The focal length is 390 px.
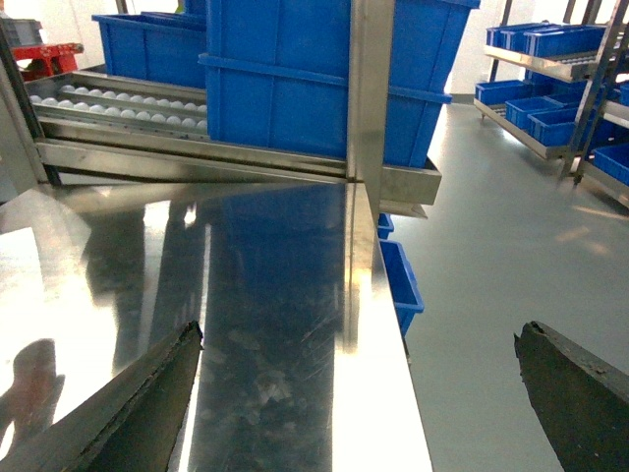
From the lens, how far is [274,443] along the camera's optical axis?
29.4cm

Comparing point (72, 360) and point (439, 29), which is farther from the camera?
point (439, 29)

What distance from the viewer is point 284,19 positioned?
0.69 metres

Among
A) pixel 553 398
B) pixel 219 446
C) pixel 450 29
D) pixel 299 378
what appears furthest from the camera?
pixel 450 29

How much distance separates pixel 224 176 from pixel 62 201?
27.9 cm

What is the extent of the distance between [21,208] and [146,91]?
60.9 cm

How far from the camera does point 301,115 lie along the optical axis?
2.536 feet

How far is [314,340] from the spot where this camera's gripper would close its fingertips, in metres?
0.30

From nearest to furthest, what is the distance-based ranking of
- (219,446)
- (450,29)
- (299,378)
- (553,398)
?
(553,398)
(219,446)
(299,378)
(450,29)

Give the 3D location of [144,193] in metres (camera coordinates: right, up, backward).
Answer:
(-0.317, 0.092, -0.699)

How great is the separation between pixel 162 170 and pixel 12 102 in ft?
0.85

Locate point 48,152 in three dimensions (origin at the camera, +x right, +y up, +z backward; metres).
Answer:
(-0.505, 0.169, -0.718)

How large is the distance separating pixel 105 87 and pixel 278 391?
3.727 feet

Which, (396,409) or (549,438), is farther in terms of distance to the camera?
(396,409)

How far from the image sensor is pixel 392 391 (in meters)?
0.34

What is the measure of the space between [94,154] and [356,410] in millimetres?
679

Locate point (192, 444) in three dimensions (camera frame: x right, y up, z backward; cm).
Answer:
(-9.8, -15.2, -29.3)

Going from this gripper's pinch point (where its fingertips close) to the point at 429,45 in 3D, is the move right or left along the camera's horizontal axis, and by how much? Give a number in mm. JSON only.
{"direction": "right", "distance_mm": 186}

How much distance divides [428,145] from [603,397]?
2.531ft

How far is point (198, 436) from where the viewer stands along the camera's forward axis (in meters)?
0.30

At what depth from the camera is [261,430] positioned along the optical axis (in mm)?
303

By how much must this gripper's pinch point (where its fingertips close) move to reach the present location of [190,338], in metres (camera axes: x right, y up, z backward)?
(-0.042, -0.001, 0.004)

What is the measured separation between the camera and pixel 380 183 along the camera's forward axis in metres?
0.75

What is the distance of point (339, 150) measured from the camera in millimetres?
805

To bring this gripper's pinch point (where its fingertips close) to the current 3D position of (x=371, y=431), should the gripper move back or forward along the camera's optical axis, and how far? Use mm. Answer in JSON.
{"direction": "forward", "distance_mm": 202}

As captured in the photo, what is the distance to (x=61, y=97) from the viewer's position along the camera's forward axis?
102.7 cm

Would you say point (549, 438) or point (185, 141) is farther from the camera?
point (185, 141)
